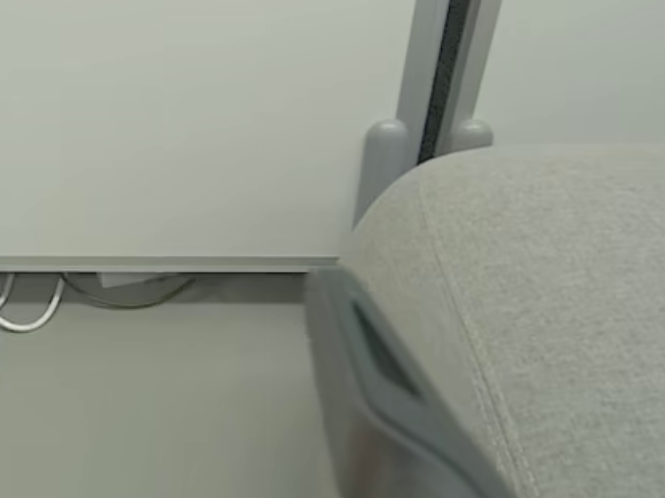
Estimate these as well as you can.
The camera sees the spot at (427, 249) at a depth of 43.1 cm.
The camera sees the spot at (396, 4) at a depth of 70.6 cm.
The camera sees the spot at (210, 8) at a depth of 67.6 cm.
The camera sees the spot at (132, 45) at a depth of 68.1 cm.
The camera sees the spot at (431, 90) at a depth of 76.8 cm.
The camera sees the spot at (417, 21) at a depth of 71.9 cm.
